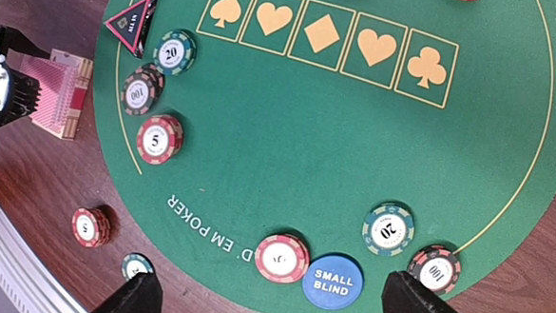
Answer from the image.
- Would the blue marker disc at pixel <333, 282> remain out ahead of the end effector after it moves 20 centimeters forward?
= no
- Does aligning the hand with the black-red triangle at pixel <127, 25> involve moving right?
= no
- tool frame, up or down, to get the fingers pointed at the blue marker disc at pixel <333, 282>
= down
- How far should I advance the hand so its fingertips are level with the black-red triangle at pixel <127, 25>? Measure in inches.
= 9.7
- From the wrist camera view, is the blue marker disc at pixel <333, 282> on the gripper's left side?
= no
